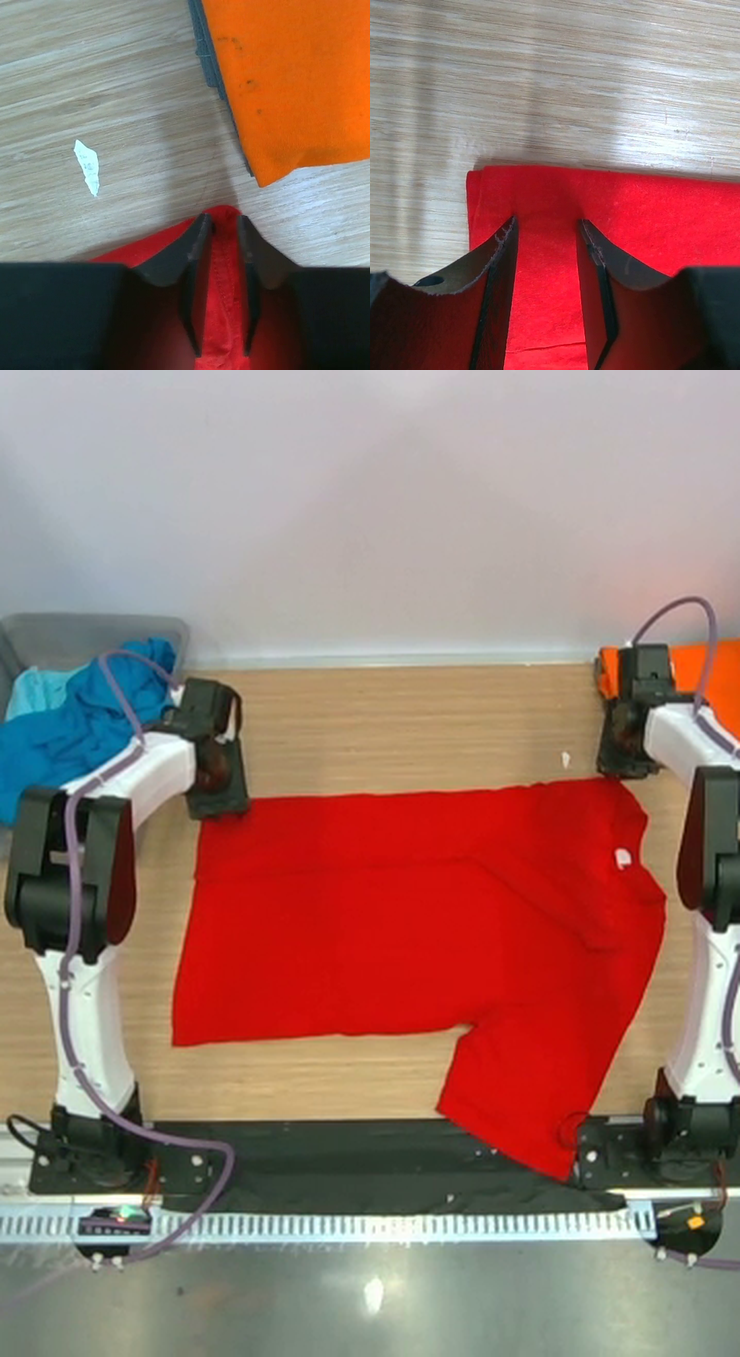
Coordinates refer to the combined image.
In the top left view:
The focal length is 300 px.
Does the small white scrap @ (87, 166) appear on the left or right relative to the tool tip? Left.
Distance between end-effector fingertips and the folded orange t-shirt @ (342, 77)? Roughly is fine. 3 in.
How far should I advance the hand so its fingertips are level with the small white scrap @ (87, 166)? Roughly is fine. 1 in.
